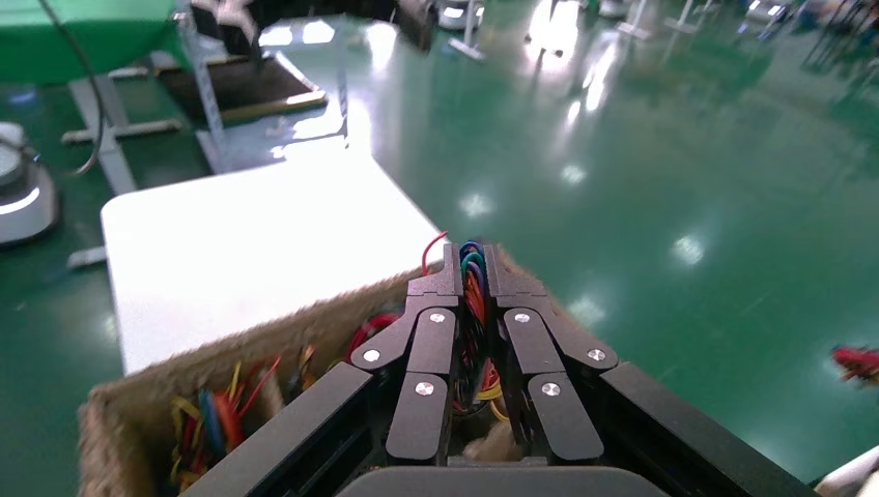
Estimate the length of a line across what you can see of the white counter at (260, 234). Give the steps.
Physical span ≈ 57.3 cm
Endpoints: (112, 289), (396, 184)
Span in pixels = √((396 - 112)² + (289 - 184)²) = 303 px
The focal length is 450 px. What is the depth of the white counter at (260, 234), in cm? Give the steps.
Distance = focal length × physical span / span in pixels = 450 × 57.3 / 303 = 85.1 cm
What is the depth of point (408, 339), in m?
0.107
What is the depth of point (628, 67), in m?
3.557
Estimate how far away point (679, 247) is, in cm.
200.5
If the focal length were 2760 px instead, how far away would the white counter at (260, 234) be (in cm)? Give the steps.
Distance = focal length × physical span / span in pixels = 2760 × 57.3 / 303 = 521.9 cm
